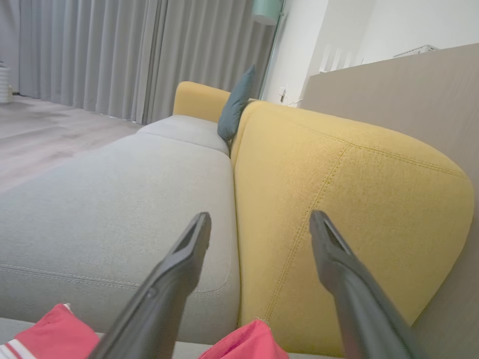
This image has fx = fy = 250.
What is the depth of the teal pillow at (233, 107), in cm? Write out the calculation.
Real span ~ 47.8 cm
Endpoints: (222, 138), (249, 68)
Span in the image = sqrt((249 - 222)**2 + (138 - 68)**2) = 75 px
Depth = focal length * real span / span in the image = 250 * 47.8 / 75 = 159.3 cm
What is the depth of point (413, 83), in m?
0.619
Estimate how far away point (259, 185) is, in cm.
59.3
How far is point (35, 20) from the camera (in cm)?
271.3
